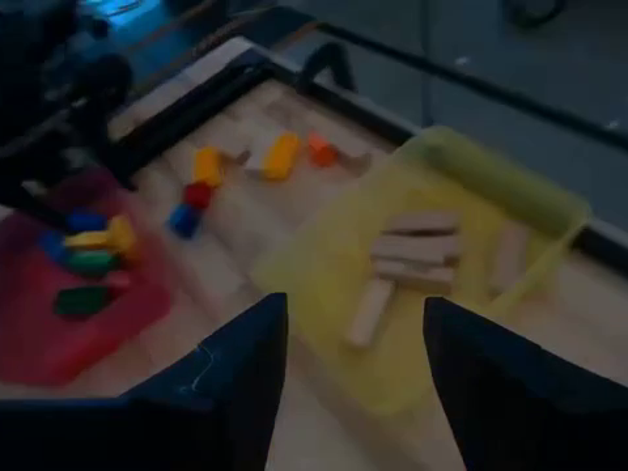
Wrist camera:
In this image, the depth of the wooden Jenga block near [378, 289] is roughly 418 millimeters.
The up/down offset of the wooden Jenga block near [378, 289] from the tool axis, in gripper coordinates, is 139 millimeters down.
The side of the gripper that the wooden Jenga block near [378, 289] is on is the right.
